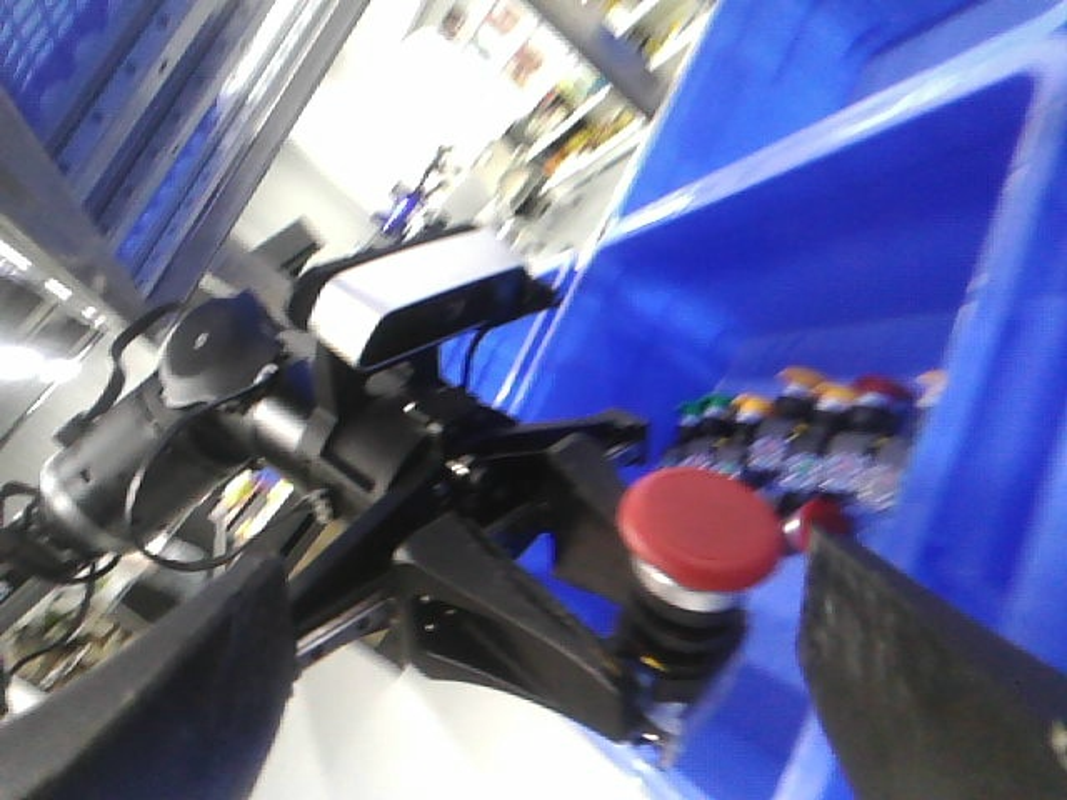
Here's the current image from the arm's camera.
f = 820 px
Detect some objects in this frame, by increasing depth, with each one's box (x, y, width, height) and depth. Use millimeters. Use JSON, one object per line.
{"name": "blue plastic bin", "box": [513, 38, 554, 762], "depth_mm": 451}
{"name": "blue plastic bin", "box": [620, 0, 447, 213], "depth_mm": 746}

